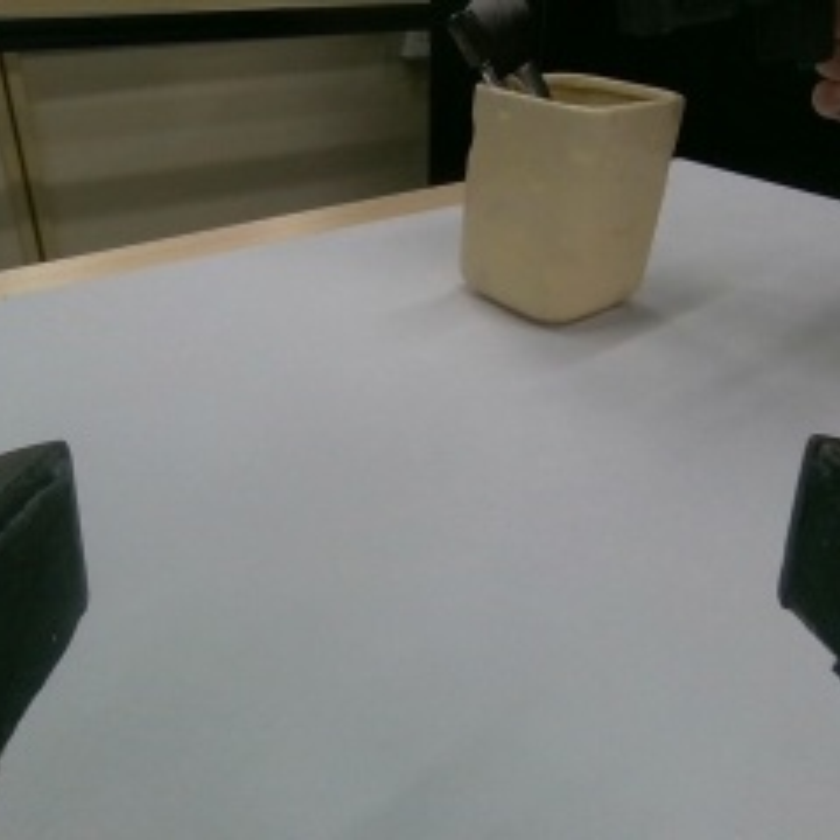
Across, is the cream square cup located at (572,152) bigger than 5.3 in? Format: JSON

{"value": false}

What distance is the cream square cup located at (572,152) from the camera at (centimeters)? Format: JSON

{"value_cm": 34}

